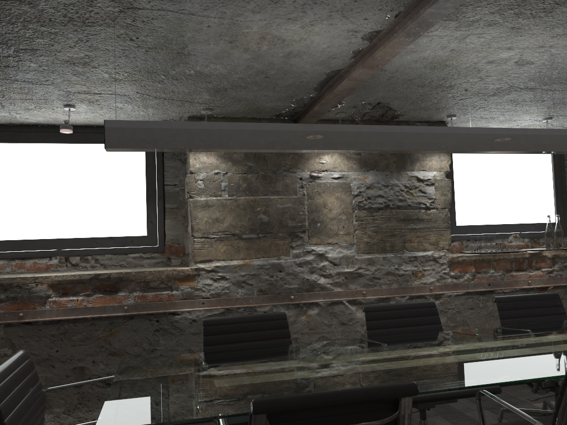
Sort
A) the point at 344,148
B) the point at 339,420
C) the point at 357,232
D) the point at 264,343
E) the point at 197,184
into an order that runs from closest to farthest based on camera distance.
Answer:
the point at 339,420
the point at 344,148
the point at 264,343
the point at 197,184
the point at 357,232

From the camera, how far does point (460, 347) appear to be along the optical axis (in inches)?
91.1

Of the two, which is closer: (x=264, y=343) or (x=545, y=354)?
(x=545, y=354)

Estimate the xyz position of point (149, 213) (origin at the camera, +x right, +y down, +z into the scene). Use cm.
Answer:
(-102, 1, 375)

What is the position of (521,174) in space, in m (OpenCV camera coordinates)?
(2.22, -0.35, 4.58)

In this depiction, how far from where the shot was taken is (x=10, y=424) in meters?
1.60

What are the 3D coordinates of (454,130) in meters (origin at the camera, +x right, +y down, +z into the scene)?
(0.79, -0.38, 2.26)

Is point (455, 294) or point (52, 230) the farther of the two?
point (455, 294)

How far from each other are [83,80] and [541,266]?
3724 mm

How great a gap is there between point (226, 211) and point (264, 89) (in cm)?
98

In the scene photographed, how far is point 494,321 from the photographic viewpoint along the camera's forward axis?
3970 millimetres

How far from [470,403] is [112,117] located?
3309 millimetres

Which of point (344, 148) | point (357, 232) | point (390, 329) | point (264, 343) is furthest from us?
point (357, 232)

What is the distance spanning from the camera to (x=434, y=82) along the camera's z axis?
2931 mm

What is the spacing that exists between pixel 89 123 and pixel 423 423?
118 inches

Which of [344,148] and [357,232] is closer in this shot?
[344,148]

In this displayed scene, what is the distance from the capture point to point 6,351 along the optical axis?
123 inches

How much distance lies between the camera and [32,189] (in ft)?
11.8

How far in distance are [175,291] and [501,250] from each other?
2.70 metres

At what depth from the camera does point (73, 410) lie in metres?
3.22

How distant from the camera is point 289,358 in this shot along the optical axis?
2.23m

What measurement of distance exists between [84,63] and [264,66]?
35.1 inches

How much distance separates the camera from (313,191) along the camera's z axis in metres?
3.69
